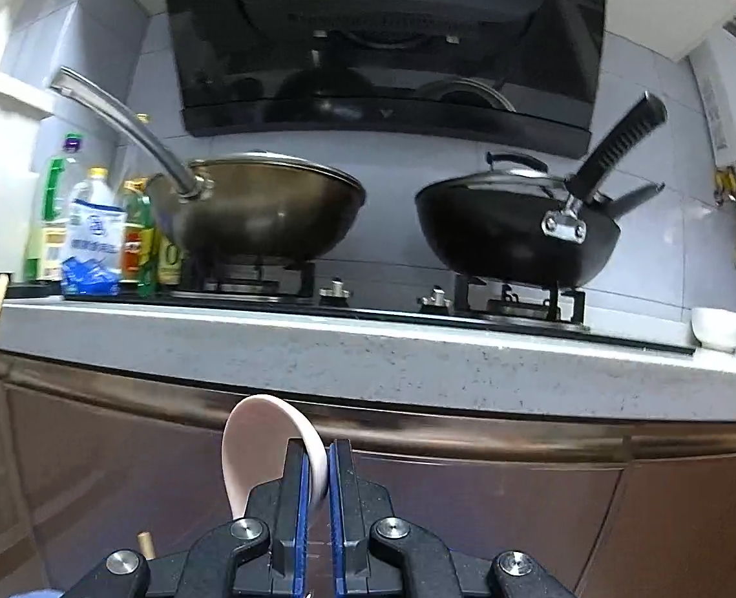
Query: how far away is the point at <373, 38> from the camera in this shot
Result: About 0.636 m.
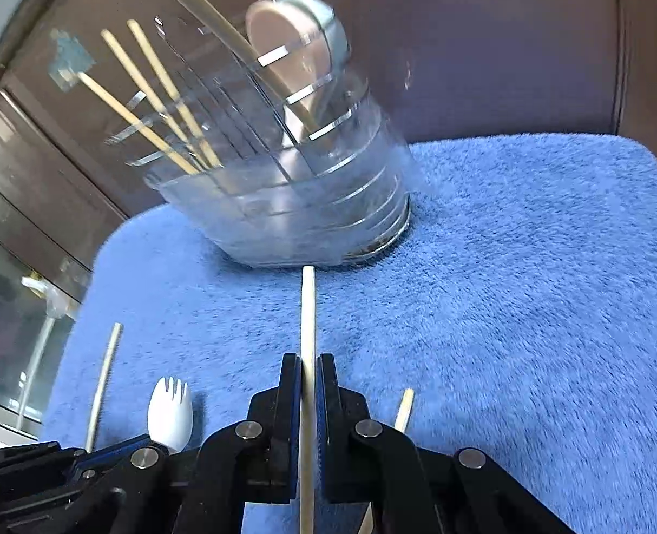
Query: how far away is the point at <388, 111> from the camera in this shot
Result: About 0.237 m.
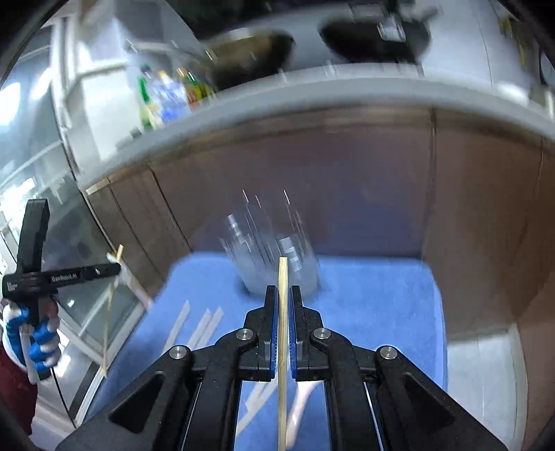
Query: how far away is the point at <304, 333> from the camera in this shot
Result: About 0.081 m.
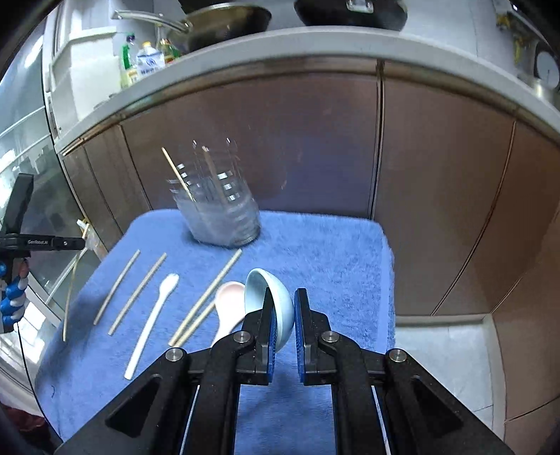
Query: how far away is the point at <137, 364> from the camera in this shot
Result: About 0.206 m.
